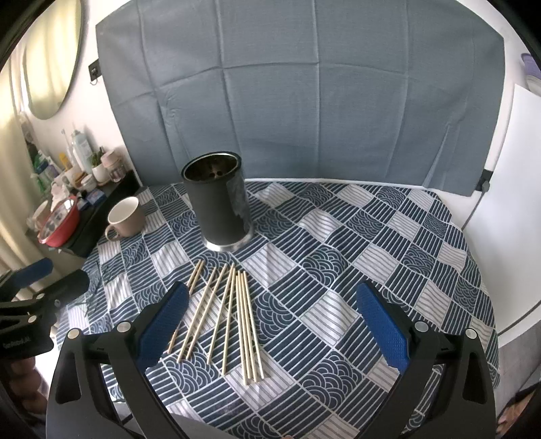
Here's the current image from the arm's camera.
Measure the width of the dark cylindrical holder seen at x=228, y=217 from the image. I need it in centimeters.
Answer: I'd put it at 10 centimeters.
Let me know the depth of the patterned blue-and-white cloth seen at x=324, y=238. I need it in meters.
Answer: I'd estimate 0.42 meters.
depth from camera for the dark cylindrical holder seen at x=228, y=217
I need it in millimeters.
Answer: Approximately 365 millimeters.
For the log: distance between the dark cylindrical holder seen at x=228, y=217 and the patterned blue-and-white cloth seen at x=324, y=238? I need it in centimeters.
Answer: 20 centimeters
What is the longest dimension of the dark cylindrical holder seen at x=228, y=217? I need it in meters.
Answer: It measures roughly 0.20 meters.
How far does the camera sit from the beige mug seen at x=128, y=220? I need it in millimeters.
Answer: It's roughly 417 millimeters from the lens.
